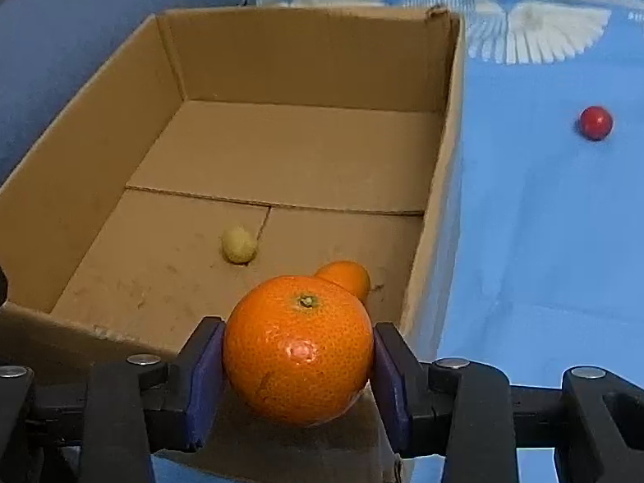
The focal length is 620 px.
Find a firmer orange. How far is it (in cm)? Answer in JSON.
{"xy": [296, 351], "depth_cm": 12.3}
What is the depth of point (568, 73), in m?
0.598
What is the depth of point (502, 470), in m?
0.065
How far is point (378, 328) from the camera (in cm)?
13.2
